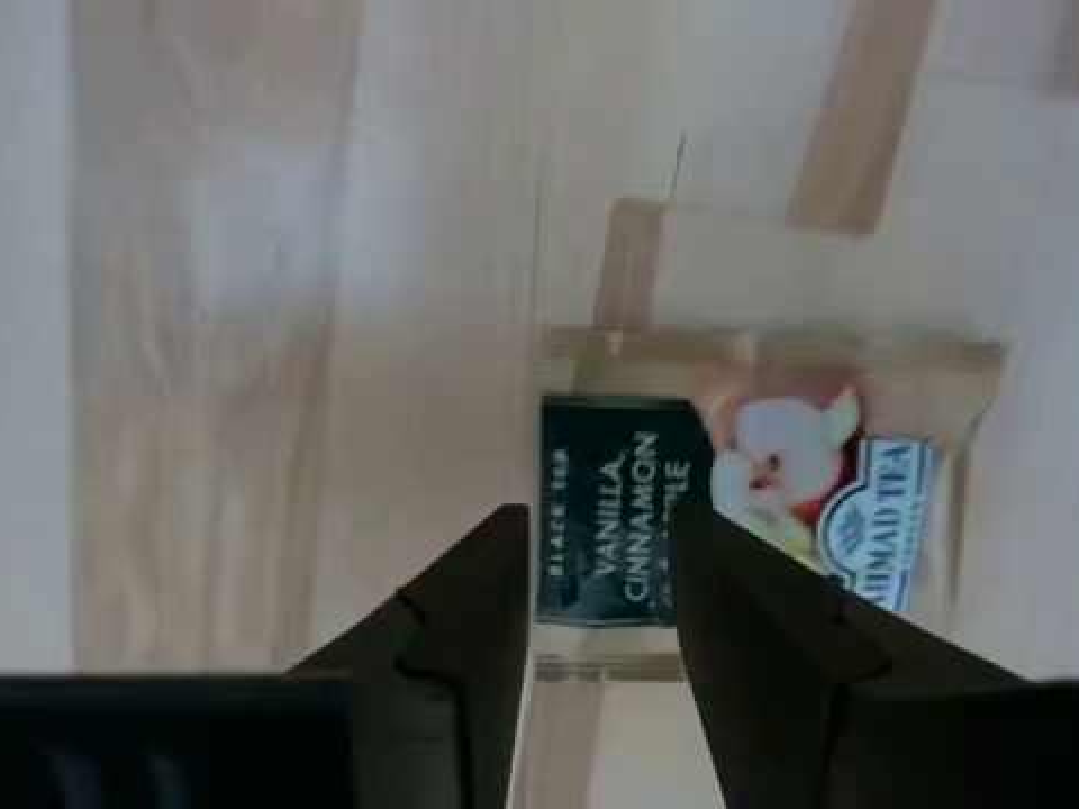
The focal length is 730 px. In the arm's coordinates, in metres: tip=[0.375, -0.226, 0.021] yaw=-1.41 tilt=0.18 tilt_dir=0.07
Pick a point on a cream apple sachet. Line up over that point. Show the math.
Cream apple sachet: at (794, 428)
Spot straight below the gripper: (593, 503)
Gap right in the picture ≈ 0.035 m
Gap up in the picture ≈ 0.014 m
Picture right, in the arm's axes = (cos(yaw), sin(yaw)) = (cos(-1.41), sin(-1.41)) = (0.160, -0.987)
Picture up, in the arm's axes = (-sin(yaw), cos(yaw)) = (0.987, 0.160)
Move = gap right × picture right + gap up × picture up = 0.035 × (0.160, -0.987) + 0.014 × (0.987, 0.160) = (0.019, -0.032) m
Goal = tip + move = (0.375, -0.226) + (0.019, -0.032) = (0.394, -0.258) m
Distance to move = √(0.019² + (-0.032)²) = 0.037 m
Already lined up (within 0.02 m)? 0.037 ≥ 0.02, so no
